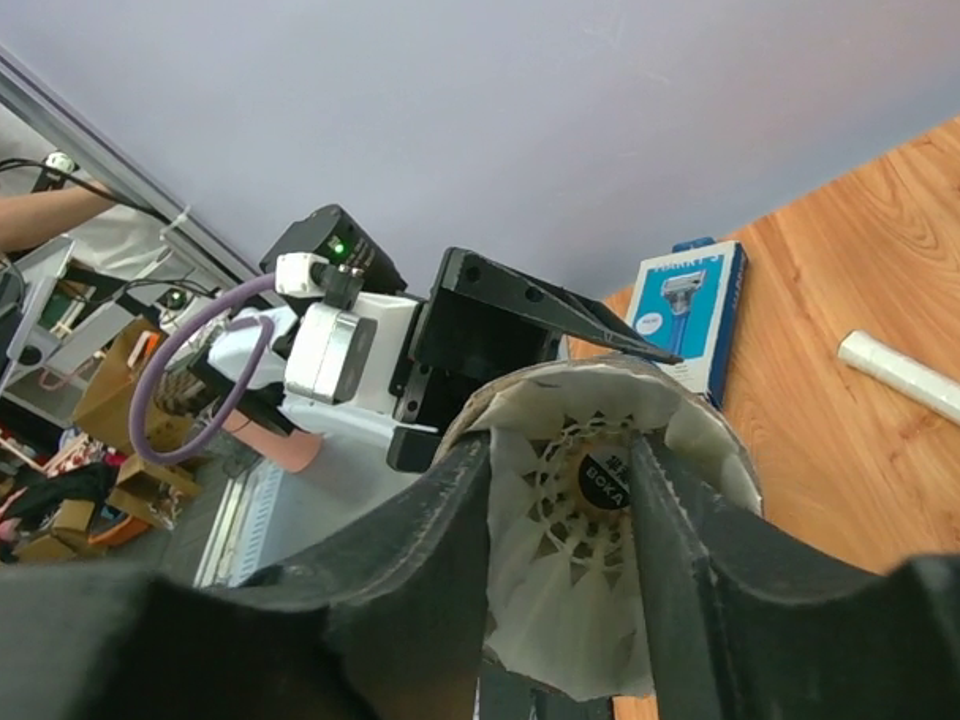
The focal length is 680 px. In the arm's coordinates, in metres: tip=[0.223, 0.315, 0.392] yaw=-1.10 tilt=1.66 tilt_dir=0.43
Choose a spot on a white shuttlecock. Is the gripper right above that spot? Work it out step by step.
White shuttlecock: pixel (563, 413)
Going straight down, the gripper lands: below the image
Offset right in the image ≈ 0.010 m
Offset up in the image ≈ -0.003 m
Image right, in the arm's axes = (cos(yaw), sin(yaw)) = (cos(-1.10), sin(-1.10)) = (0.454, -0.891)
Image up, in the arm's axes = (-sin(yaw), cos(yaw)) = (0.891, 0.454)
Move = offset right × image right + offset up × image up = 0.010 × (0.454, -0.891) + (-0.003) × (0.891, 0.454) = (0.002, -0.010) m
Goal = tip + move = (0.223, 0.315) + (0.002, -0.010) = (0.225, 0.305) m
Distance to move = √(0.002² + (-0.010)²) = 0.010 m
Lined up (within 0.02 m)? 0.010 < 0.02, so yes
